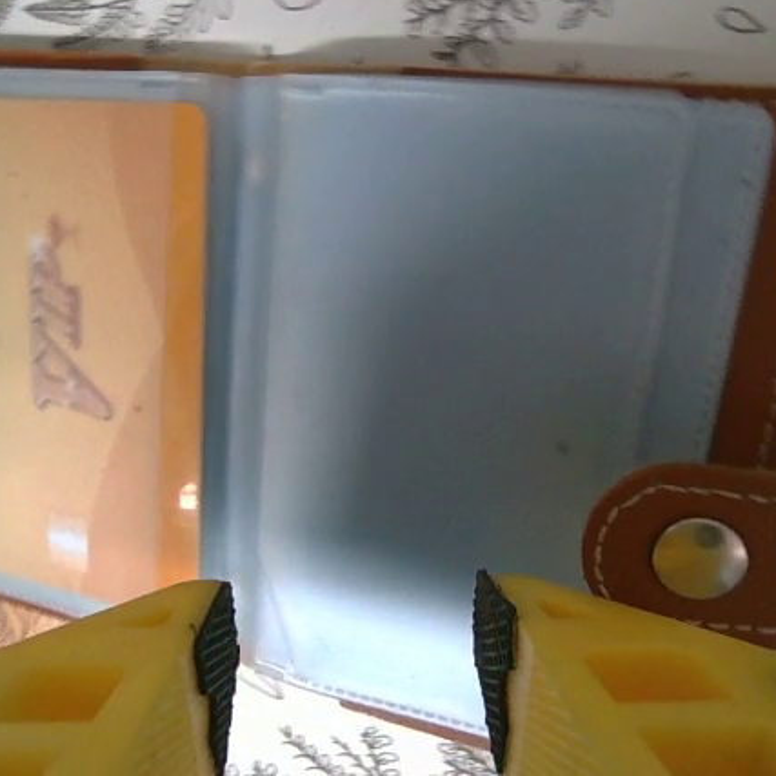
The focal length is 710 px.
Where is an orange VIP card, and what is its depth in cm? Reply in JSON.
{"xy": [57, 280], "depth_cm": 11.7}
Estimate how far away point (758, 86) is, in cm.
8.9
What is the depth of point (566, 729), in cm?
6.0
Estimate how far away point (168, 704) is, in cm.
6.3
